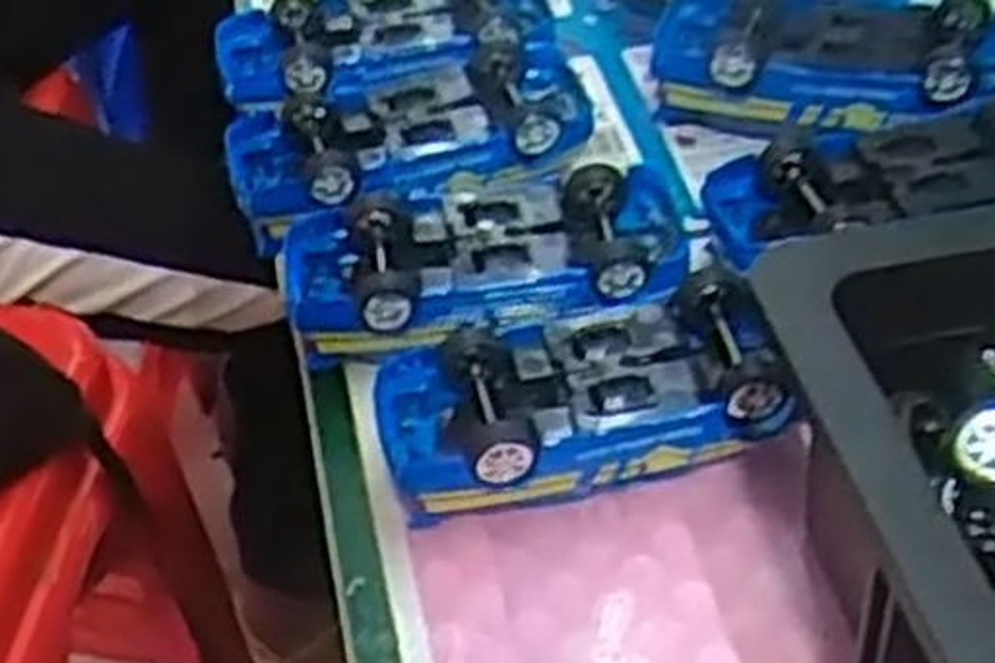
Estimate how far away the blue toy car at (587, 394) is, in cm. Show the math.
Endpoints: (381, 447), (778, 349)
True span ≈ 12.7 cm
Span in the image = √((778 - 381)² + (447 - 349)²) = 409 px
Focal length ≈ 1500 px
Distance = focal length · true span / span in the image = 1500 · 12.7 / 409 = 46.6 cm
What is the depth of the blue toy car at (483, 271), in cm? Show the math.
Endpoints: (282, 294), (679, 214)
True span ≈ 13.7 cm
Span in the image = √((679 - 282)² + (294 - 214)²) = 405 px
Distance = focal length · true span / span in the image = 1500 · 13.7 / 405 = 50.7 cm
